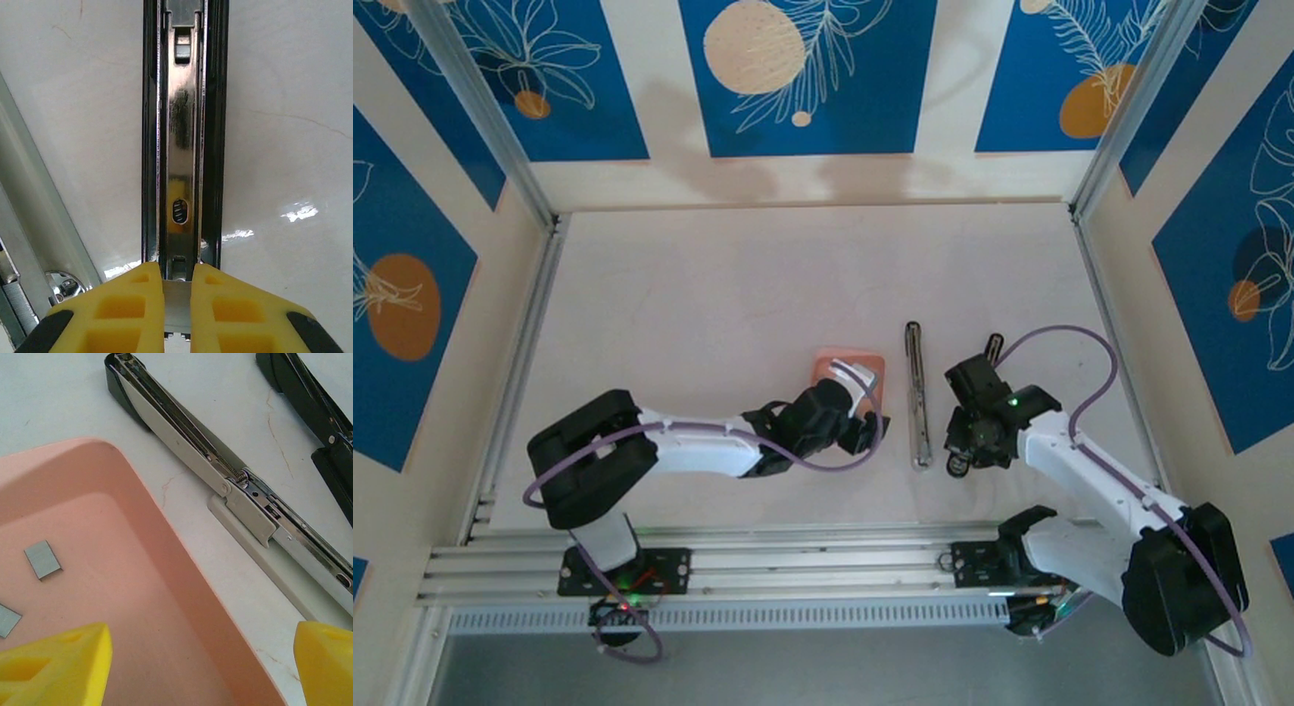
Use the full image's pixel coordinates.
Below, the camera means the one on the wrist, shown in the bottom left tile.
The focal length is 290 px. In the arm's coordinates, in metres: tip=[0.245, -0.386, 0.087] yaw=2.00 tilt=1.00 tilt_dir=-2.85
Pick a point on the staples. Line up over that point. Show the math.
Staples: at (42, 560)
Spot straight below the gripper: (176, 660)
Error right in the image ≈ -0.076 m
Error up in the image ≈ 0.048 m
Image right, in the arm's axes = (cos(yaw), sin(yaw)) = (cos(2.00), sin(2.00)) = (-0.416, 0.909)
Image up, in the arm's axes = (-sin(yaw), cos(yaw)) = (-0.909, -0.416)
Move = error right × image right + error up × image up = -0.076 × (-0.416, 0.909) + 0.048 × (-0.909, -0.416) = (-0.012, -0.089) m
New position = tip + move = (0.245, -0.386) + (-0.012, -0.089) = (0.233, -0.475) m
Distance to move = √((-0.012)² + (-0.089)²) = 0.090 m
Lined up before moving (within 0.02 m)? 0.090 ≥ 0.02, so no
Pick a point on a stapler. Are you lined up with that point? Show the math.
Stapler: at (257, 500)
Spot straight below the gripper: (176, 660)
Error right in the image ≈ 0.044 m
Error up in the image ≈ 0.088 m
Image right, in the arm's axes = (cos(yaw), sin(yaw)) = (cos(2.00), sin(2.00)) = (-0.416, 0.909)
Image up, in the arm's axes = (-sin(yaw), cos(yaw)) = (-0.909, -0.416)
Move = error right × image right + error up × image up = 0.044 × (-0.416, 0.909) + 0.088 × (-0.909, -0.416) = (-0.098, 0.003) m
New position = tip + move = (0.245, -0.386) + (-0.098, 0.003) = (0.147, -0.383) m
Distance to move = √((-0.098)² + 0.003²) = 0.098 m
Lined up (within 0.02 m)? 0.098 ≥ 0.02, so no
